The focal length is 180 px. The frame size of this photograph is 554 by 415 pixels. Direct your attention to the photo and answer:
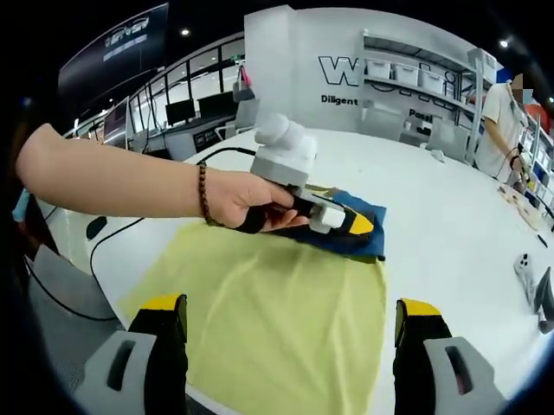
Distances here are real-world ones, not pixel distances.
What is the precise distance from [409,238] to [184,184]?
0.35 m

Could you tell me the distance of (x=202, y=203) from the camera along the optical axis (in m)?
0.17

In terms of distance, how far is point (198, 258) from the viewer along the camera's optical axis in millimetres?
263

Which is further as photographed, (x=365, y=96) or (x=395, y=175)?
(x=365, y=96)

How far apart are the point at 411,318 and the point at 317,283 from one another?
0.538ft

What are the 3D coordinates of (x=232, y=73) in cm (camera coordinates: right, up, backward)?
(-108.6, 285.8, -267.4)

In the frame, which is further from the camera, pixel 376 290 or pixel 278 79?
pixel 278 79

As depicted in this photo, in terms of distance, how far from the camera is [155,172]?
0.463 feet

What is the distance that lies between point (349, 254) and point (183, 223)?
0.33 metres

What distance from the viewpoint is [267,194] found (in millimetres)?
197

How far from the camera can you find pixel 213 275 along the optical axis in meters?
0.24

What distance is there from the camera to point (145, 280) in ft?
0.72

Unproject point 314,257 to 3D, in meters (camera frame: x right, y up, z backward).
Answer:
(0.040, -0.059, -0.260)

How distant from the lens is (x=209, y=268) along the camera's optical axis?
0.25m

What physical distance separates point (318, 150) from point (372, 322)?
2.031 ft

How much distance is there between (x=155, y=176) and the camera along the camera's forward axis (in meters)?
0.14

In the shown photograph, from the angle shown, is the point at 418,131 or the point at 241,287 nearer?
the point at 241,287

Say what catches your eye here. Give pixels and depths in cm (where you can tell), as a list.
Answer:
- shelves (415, 87): 119.4 cm
- yellow template (277, 303): 20.5 cm
- white bench (450, 225)
